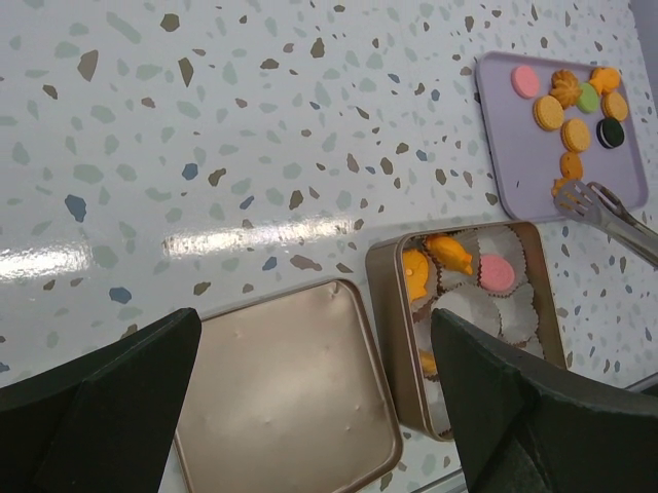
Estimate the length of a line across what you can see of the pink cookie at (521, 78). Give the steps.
True size ≈ 4.5 cm
Edges: (513, 70), (537, 93)
Size in pixels = √((537 − 513)² + (93 − 70)²) = 33 px
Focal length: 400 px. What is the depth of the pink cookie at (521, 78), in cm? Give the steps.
Distance = focal length × true size / size in pixels = 400 × 4.5 / 33 = 54.5 cm
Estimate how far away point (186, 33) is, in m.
0.351
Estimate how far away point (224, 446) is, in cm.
31.7
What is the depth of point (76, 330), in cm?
28.7
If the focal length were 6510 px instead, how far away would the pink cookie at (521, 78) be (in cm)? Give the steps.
Distance = focal length × true size / size in pixels = 6510 × 4.5 / 33 = 887.7 cm
